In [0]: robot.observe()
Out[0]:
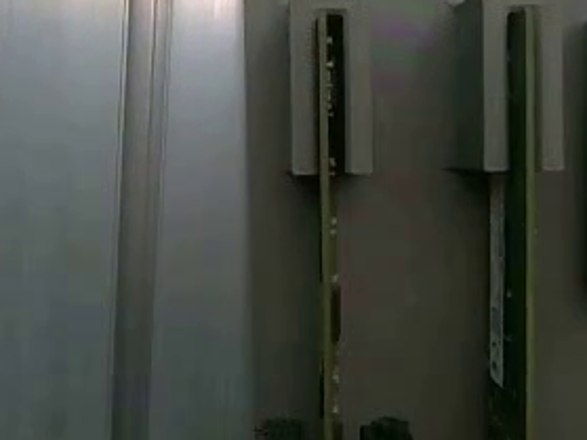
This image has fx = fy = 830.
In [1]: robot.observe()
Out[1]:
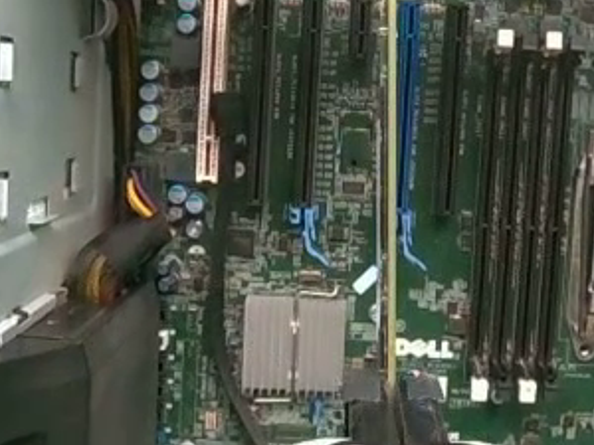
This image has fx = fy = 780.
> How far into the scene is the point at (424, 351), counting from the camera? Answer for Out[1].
0.348 m
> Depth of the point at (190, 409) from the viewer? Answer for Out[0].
0.189 m
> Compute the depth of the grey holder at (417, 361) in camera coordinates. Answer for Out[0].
0.182 m
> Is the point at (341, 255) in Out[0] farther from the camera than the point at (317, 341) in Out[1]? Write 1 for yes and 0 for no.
0
